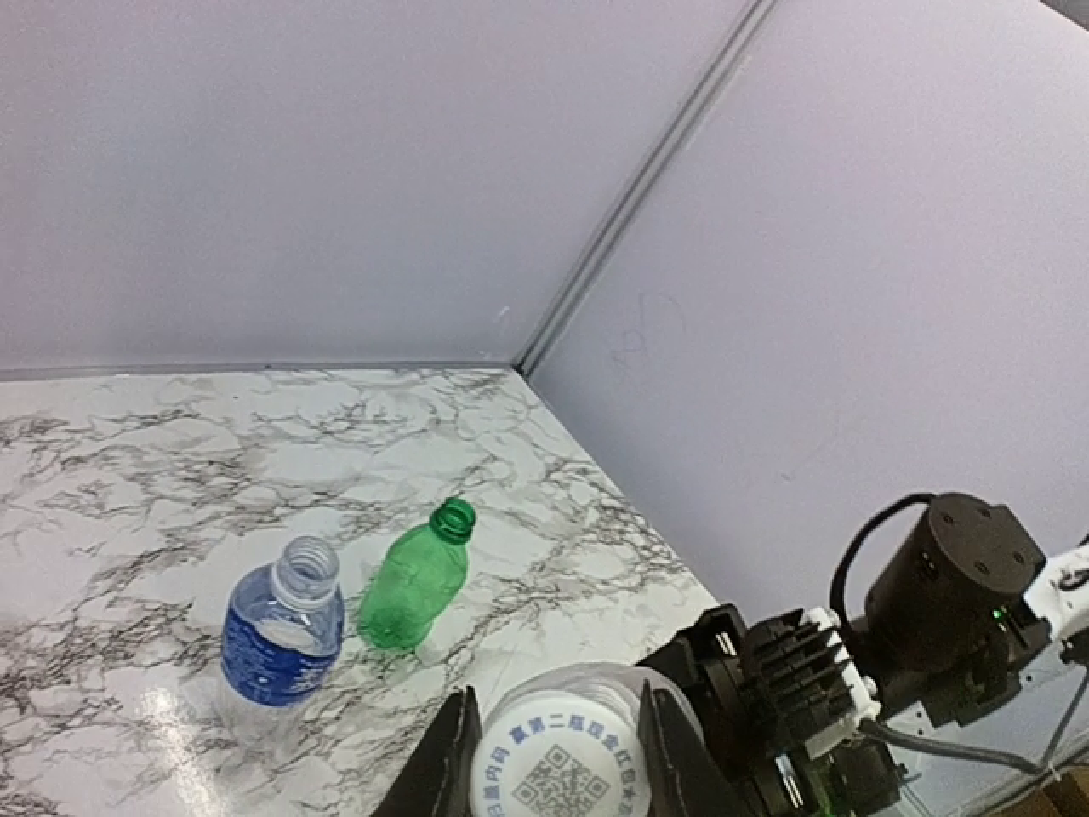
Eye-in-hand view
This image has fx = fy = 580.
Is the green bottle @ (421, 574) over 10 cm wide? No
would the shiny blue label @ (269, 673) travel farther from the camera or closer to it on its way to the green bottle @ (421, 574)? farther
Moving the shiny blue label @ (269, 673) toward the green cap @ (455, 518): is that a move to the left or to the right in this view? right
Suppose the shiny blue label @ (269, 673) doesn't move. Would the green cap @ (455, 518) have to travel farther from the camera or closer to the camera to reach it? closer
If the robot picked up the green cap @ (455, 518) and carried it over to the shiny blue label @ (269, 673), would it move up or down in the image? down
